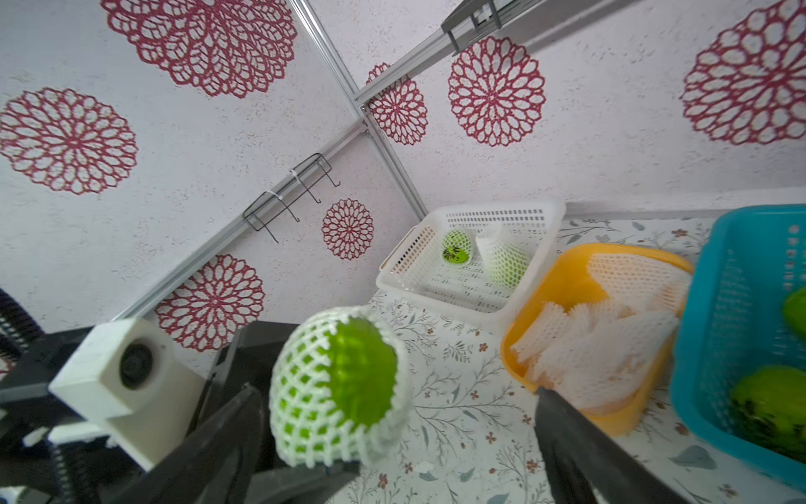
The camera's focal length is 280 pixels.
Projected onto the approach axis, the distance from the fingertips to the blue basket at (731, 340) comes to 0.158 m.
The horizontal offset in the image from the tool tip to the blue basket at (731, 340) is 0.339 m to the right.
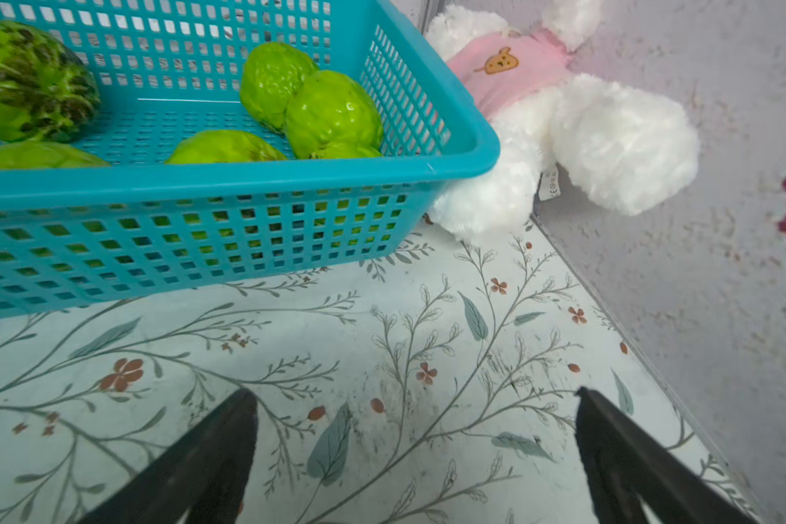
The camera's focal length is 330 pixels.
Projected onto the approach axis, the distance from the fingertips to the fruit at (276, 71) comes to 0.247 m.
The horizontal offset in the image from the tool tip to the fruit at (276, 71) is 0.126 m to the left.
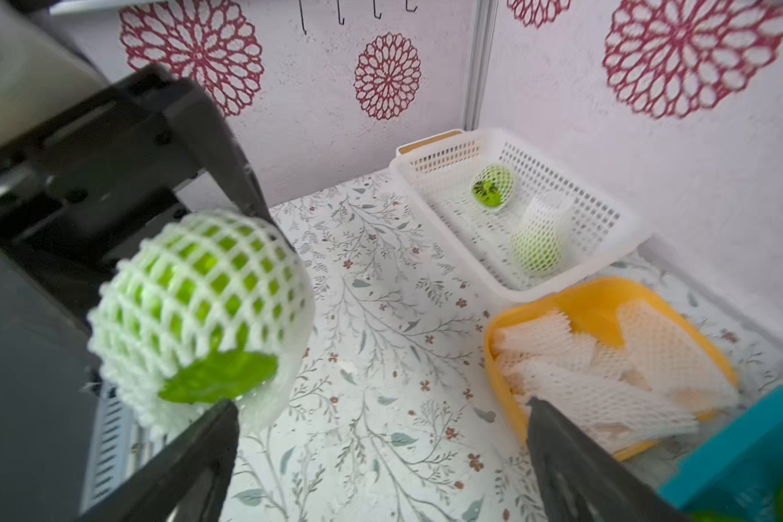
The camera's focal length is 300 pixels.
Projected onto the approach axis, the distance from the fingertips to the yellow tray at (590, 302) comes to 0.288 m.
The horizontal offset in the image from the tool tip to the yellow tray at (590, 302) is 0.291 m to the right.
